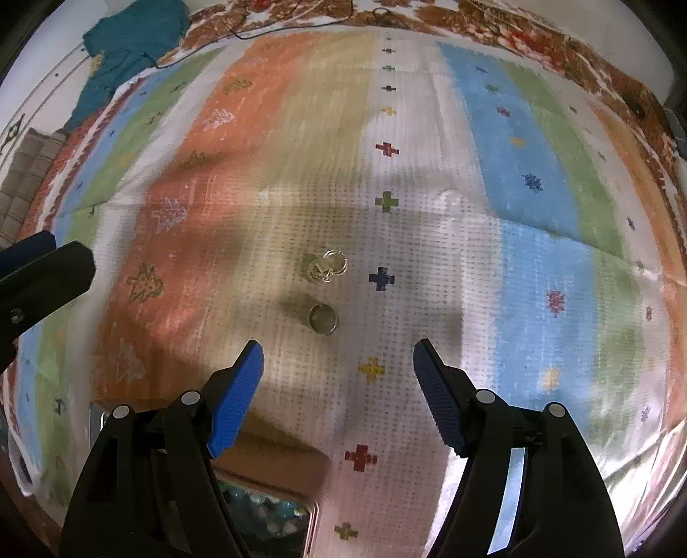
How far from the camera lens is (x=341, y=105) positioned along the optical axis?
223 millimetres

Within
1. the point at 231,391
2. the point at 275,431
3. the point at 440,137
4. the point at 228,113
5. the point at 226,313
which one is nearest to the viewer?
the point at 231,391

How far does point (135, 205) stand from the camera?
0.656ft

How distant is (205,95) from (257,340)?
1.075 feet

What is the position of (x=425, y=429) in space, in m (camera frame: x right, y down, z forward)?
(0.049, 0.088, 0.133)

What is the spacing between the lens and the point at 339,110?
0.724 ft

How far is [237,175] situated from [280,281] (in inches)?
4.22

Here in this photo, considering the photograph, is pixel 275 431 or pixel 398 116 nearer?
pixel 275 431

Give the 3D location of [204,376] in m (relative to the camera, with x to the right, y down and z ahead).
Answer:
(-0.094, 0.065, 0.154)

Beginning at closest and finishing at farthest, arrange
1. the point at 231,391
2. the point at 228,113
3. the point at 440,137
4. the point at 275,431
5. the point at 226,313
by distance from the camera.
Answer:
the point at 231,391 → the point at 275,431 → the point at 226,313 → the point at 440,137 → the point at 228,113

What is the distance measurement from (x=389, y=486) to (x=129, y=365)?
208mm

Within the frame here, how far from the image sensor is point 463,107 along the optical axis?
219mm

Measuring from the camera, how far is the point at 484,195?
180 mm

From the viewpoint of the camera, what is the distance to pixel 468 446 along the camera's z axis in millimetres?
60

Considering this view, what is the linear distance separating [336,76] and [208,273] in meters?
0.262

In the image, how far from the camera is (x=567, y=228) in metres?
0.170

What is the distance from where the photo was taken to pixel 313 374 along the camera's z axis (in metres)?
0.153

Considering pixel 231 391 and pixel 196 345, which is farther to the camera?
pixel 196 345

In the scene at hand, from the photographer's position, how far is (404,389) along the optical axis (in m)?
0.143

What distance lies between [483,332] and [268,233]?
0.532ft

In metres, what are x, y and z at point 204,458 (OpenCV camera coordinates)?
(-0.038, 0.049, 0.053)

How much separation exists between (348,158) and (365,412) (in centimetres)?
18.3
